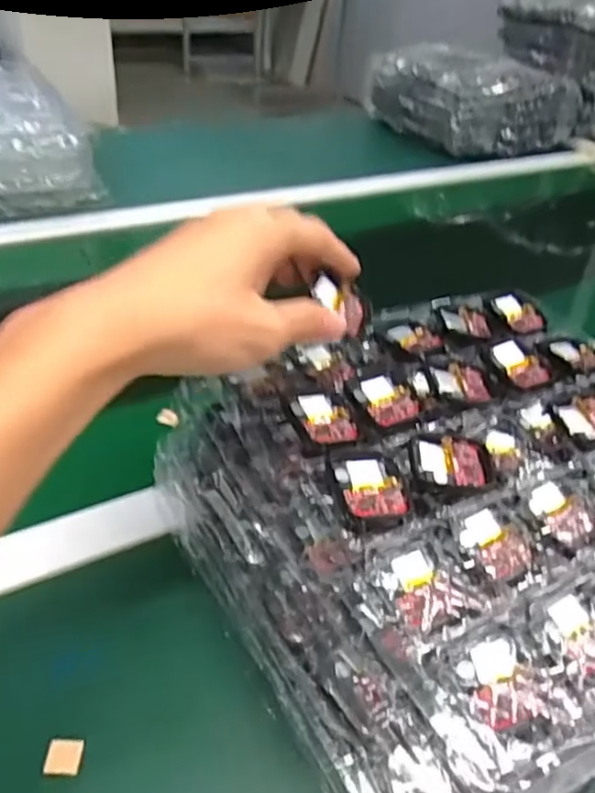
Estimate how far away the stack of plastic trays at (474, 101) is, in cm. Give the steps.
Edges: (368, 79), (576, 125)
Actual span ≈ 38.5 cm
Span in pixels = √((576 − 368)² + (125 − 79)²) = 213 px
Focal length ≈ 680 px
Distance = focal length × actual span ÷ span in pixels = 680 × 38.5 ÷ 213 = 122.9 cm
